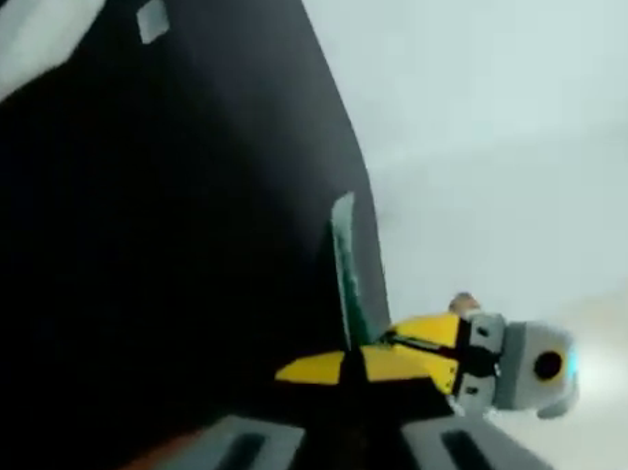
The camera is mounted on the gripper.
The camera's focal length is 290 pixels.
> What's the camera depth reading for point 535,37, in centimeters?
36.8 cm
> Let me know whether point 447,252 is farther from the camera than 200 cm. Return a boolean.
False
> Farther one, point 413,221 or point 375,114?
Point 413,221
> distance from camera to point 468,367, in centimeters?
17.5 cm
> How far from the camera would you say point 266,178 is, in centimeters?
18.5 cm
